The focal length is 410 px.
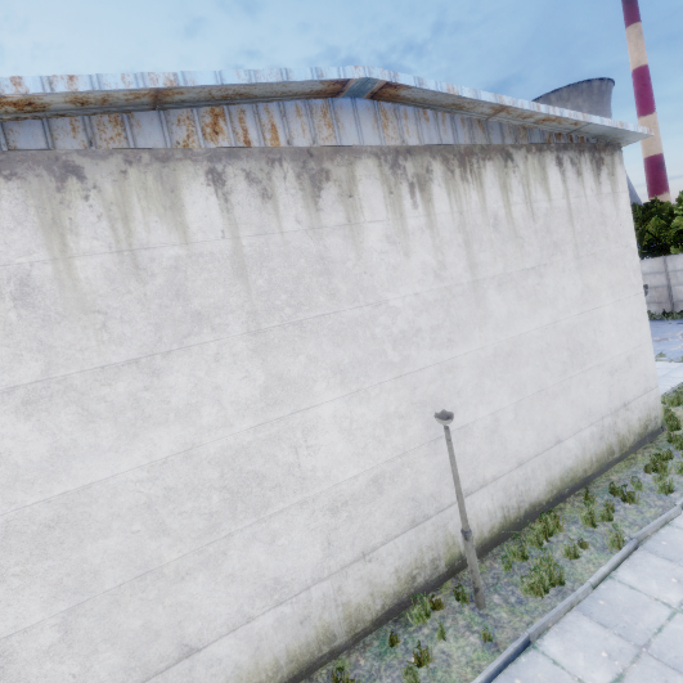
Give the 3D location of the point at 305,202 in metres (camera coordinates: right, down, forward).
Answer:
(-0.57, -2.22, 6.43)

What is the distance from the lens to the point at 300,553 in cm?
650

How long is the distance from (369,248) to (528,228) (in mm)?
4163

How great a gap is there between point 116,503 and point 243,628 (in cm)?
261

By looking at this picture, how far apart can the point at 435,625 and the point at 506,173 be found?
339 inches

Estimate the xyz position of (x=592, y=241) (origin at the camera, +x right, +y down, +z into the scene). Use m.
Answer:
(6.22, -2.51, 9.93)

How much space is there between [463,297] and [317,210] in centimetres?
339

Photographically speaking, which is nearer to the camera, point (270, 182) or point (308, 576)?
point (270, 182)

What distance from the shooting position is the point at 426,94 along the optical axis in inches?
274

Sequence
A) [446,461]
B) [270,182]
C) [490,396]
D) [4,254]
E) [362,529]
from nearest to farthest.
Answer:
[4,254] → [270,182] → [362,529] → [446,461] → [490,396]

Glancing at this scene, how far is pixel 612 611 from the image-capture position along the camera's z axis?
6.48 m

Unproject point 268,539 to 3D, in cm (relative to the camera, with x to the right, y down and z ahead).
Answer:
(-107, 289, 626)

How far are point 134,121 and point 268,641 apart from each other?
295 inches

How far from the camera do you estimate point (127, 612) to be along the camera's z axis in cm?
545

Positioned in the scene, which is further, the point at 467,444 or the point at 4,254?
the point at 467,444

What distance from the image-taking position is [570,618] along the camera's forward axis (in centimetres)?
654

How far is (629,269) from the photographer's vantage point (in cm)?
1069

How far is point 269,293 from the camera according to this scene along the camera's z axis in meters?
6.20

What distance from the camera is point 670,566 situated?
7038 mm

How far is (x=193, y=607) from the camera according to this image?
5.80 meters

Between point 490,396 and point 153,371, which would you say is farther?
point 490,396

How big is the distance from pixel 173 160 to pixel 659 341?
23.5 metres

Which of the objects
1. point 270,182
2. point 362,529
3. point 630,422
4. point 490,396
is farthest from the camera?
point 630,422
